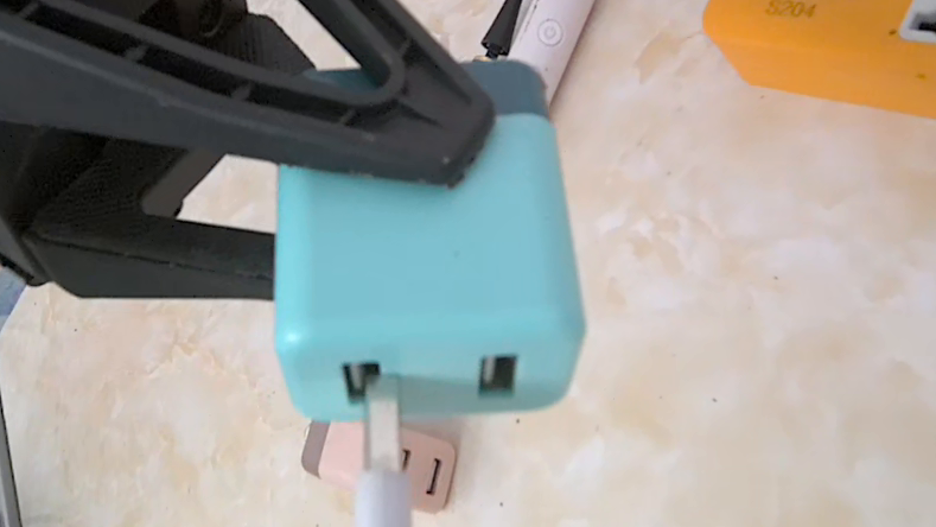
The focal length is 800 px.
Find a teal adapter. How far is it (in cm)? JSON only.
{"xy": [426, 284], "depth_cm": 9.8}
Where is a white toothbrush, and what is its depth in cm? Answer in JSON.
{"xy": [553, 17], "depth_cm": 32.8}
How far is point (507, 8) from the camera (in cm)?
36.0
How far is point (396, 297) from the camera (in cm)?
9.7
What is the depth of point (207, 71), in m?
0.105
